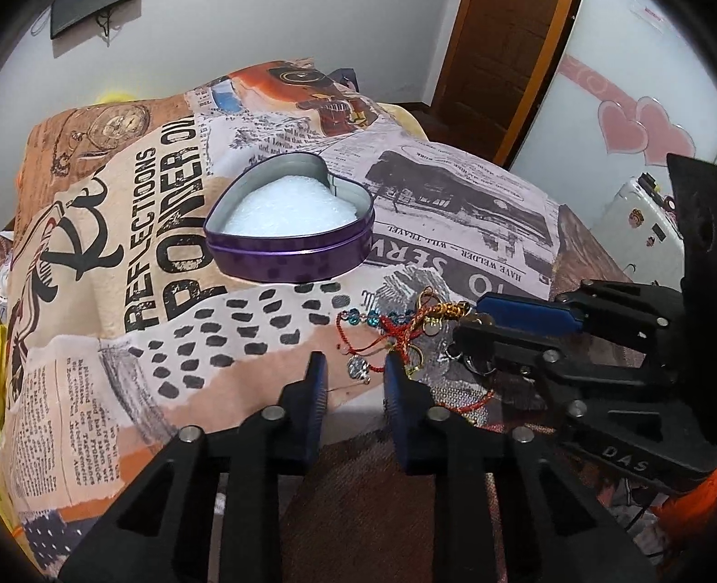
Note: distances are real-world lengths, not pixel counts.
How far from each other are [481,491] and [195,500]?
0.222 ft

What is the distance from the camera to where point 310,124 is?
0.293 meters

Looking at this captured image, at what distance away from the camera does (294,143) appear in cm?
26.8

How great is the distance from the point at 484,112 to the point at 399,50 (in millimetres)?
703

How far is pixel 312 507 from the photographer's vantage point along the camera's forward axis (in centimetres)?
8.4

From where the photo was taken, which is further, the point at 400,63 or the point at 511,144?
the point at 400,63

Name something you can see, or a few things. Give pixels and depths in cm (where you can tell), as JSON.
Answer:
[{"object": "small silver charm", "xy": [357, 368], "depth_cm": 13.2}, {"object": "newsprint bedspread", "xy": [128, 370], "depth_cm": 10.3}, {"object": "open purple heart tin", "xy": [290, 233]}]

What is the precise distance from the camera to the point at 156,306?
135 millimetres

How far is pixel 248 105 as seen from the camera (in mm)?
419

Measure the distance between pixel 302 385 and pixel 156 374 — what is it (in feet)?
0.260

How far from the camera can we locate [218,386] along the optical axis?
11.0cm

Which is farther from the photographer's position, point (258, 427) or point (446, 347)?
point (446, 347)

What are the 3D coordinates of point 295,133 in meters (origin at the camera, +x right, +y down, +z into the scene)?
(-0.069, -0.175, 0.271)

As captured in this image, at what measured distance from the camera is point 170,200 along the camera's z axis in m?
0.181

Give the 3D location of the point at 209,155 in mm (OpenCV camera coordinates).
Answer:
(-140, -129, 216)

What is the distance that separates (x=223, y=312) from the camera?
14.1 cm

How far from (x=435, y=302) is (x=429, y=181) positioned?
0.125 metres

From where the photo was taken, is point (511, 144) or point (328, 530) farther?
point (511, 144)
